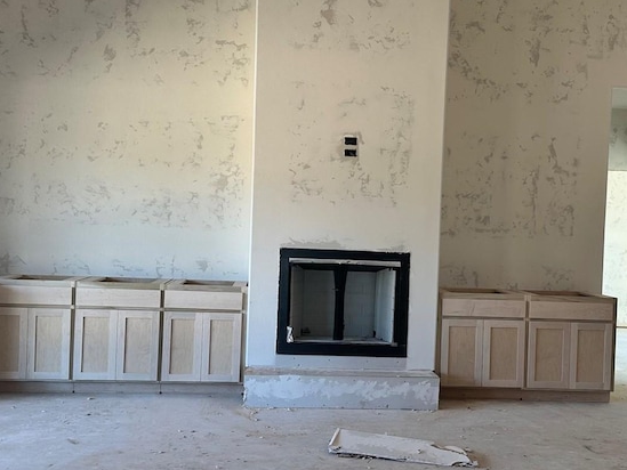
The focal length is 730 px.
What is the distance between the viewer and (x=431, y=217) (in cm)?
555

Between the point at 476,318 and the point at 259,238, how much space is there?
5.97 feet

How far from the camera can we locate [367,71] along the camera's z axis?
551cm

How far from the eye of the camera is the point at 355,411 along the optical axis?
17.4 feet

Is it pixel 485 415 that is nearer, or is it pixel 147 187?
pixel 485 415

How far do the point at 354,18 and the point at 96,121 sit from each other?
2.32 meters

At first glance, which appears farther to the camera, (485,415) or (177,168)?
(177,168)

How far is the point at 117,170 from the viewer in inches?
244

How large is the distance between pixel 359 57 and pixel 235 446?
296 centimetres

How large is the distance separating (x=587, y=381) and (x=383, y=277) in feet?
6.07

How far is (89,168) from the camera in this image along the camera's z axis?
6.18 metres

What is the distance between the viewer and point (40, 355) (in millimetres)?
5561

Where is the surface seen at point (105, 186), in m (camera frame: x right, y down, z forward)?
(-1.72, -0.40, 6.19)

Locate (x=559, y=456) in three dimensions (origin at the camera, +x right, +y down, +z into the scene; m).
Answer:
(1.50, 1.36, 4.32)

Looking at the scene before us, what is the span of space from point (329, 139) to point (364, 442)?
90.2 inches

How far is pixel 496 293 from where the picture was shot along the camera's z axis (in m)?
5.95

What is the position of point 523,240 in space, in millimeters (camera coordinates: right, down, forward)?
(1879, 47, 6366)

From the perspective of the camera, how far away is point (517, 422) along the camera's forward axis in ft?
16.7

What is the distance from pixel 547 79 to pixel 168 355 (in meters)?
3.98

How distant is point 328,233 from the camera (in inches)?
218
